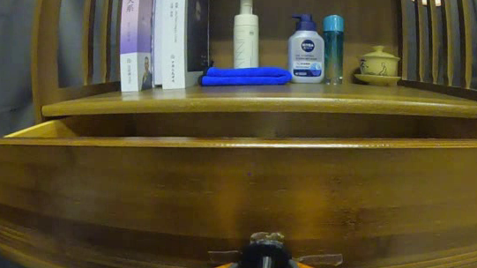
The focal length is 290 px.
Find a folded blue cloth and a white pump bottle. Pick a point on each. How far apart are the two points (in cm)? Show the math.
Folded blue cloth: pixel (246, 76), depth: about 41.5 cm
White pump bottle: pixel (246, 31), depth: about 44.6 cm
Offset across the image: about 10.4 cm
Depth offset = 44.6 - 41.5 = 3.1 cm
Total distance = sqrt(offset across the image^2 + depth offset^2) = sqrt(10.4^2 + 3.1^2) = 10.9 cm
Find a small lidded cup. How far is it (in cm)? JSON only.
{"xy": [378, 63], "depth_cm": 46.8}
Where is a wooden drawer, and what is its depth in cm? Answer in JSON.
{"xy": [272, 194], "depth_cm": 14.3}
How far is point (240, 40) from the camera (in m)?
0.452
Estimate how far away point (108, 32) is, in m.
0.365
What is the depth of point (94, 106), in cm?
25.7
